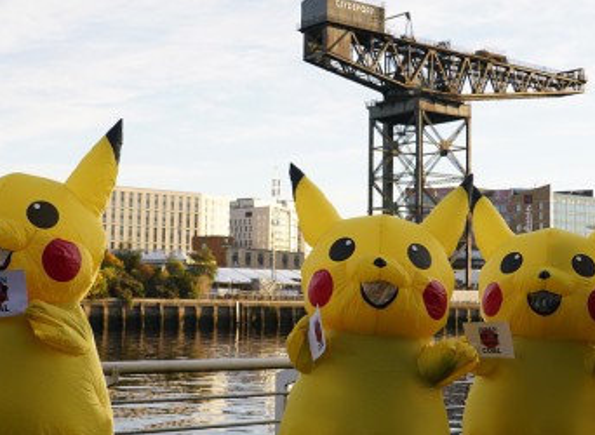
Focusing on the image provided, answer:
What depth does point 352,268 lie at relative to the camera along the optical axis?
15.1ft

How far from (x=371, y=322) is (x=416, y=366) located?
0.98 ft

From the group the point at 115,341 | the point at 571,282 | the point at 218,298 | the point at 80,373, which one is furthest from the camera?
the point at 218,298

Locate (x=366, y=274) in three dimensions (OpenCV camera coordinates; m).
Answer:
(0.32, 0.27, 4.57)

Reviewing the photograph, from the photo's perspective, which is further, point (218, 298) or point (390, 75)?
point (218, 298)

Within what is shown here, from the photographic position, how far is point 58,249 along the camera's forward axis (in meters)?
4.06

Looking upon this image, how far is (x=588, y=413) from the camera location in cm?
509

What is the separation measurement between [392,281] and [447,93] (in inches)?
1837

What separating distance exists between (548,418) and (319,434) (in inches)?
50.8

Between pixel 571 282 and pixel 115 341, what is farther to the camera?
pixel 115 341

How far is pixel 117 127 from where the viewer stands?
4.59 m

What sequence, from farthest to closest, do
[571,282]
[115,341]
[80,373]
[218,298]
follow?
[218,298] → [115,341] → [571,282] → [80,373]

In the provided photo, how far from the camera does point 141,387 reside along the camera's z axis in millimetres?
20974

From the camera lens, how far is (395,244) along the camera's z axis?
471 cm

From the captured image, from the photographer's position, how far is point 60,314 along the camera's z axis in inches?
159

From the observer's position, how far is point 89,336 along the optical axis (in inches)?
163

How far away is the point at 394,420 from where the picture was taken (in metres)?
4.49

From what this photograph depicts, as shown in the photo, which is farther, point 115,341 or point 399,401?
point 115,341

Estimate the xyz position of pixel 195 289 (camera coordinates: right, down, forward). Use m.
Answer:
(-6.47, 4.59, 60.21)

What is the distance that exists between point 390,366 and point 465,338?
0.60 m

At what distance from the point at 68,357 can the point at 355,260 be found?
145cm

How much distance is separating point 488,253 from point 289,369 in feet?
4.88

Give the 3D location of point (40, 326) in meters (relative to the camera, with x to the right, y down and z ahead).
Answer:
(-1.08, 0.46, 3.94)
